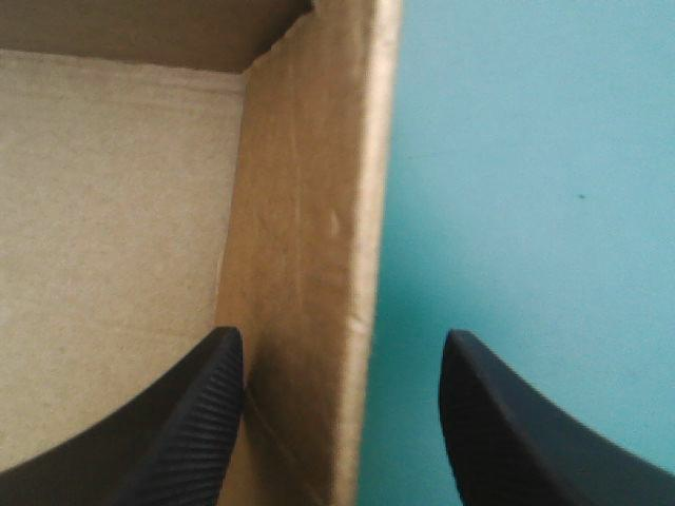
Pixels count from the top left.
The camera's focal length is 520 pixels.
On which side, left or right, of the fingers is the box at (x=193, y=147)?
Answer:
Left
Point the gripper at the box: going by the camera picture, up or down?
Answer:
Up
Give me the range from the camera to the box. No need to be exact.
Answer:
About 0.18 metres
